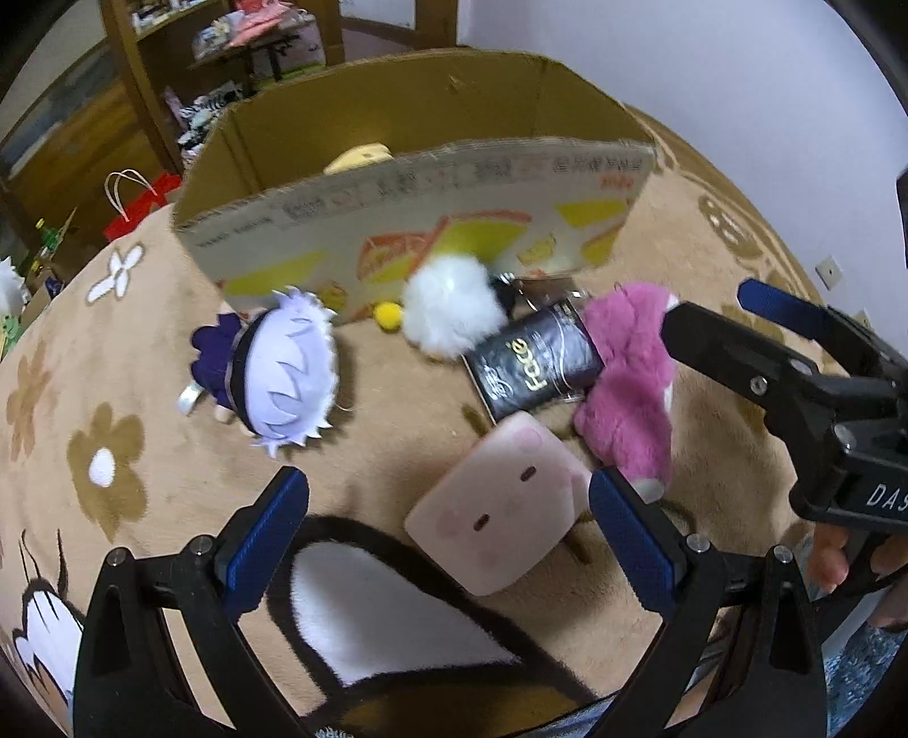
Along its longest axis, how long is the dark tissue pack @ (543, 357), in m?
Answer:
0.064 m
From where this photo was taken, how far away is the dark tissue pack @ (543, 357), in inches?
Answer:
6.7 in
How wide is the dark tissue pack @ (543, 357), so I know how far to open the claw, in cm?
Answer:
4.4 cm
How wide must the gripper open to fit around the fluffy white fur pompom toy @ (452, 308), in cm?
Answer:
5.4 cm
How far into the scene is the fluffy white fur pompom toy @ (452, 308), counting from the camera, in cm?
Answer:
16.9 cm
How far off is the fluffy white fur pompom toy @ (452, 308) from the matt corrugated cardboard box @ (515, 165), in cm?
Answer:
7.5 cm
